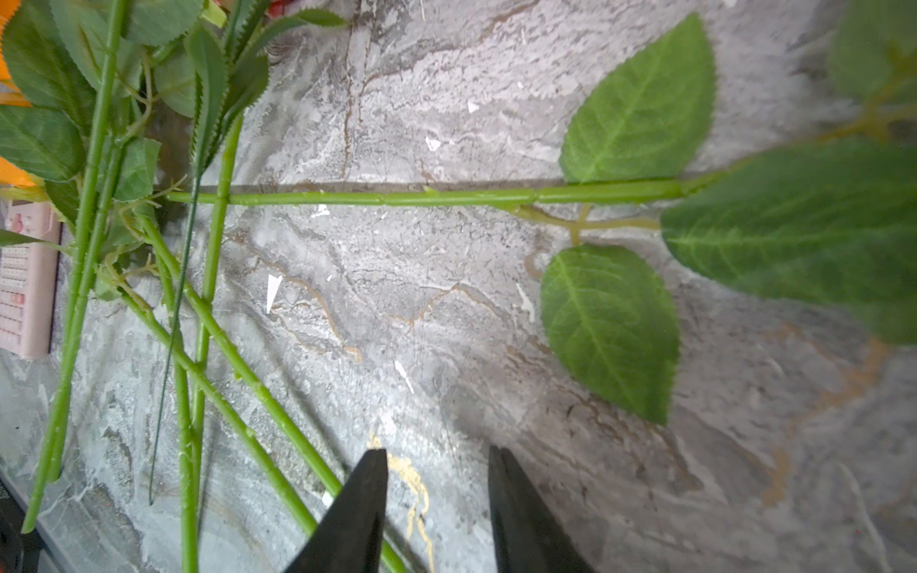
Prompt: If you traced a finger across the picture starting from its left side, would it hit the long green stem seen at [275, 410] after the smooth stem seen at [93, 148]?
1: no 2: yes
Response: 2: yes

Prompt: With columns numbered from the left edge, is the column shift that would bring the long green stem seen at [275, 410] to the centre positive or negative?
1: positive 2: negative
Response: 1: positive

Prompt: Would the smooth stem seen at [93, 148] have to move leftward in the picture to reach its centre?
1: yes 2: no
Response: 2: no

